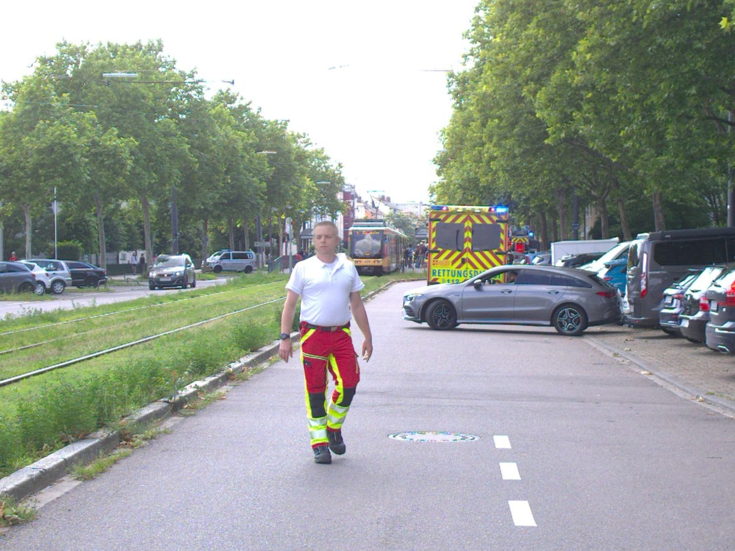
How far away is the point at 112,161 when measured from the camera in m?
77.3

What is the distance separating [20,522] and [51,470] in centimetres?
167

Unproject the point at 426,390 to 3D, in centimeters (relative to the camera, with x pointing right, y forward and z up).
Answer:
(66, 1913, -129)

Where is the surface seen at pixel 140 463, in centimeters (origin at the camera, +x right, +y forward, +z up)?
(-162, 1210, -133)

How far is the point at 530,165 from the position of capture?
76.4 meters

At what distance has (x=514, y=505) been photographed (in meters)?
10.4

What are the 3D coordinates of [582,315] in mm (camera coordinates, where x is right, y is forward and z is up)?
(4441, 35020, -828)

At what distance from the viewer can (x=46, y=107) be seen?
248ft

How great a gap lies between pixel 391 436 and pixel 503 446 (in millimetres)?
1100

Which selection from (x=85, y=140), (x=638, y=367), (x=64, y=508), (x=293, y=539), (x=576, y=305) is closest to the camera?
(x=293, y=539)

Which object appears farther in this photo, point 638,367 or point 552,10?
point 552,10

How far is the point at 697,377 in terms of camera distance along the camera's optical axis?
21772 mm

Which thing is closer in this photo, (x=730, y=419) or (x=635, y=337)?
(x=730, y=419)

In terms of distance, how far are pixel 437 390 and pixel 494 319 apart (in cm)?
1628

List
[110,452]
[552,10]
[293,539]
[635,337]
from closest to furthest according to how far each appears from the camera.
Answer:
1. [293,539]
2. [110,452]
3. [635,337]
4. [552,10]

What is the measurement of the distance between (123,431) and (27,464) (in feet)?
6.13

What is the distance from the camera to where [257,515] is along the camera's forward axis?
9943mm

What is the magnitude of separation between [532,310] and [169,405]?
2037 centimetres

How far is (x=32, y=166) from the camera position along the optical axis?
2917 inches

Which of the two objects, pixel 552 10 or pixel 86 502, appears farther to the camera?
pixel 552 10

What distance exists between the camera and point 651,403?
1832 centimetres

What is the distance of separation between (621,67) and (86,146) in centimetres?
4347

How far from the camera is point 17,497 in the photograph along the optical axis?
31.2 ft
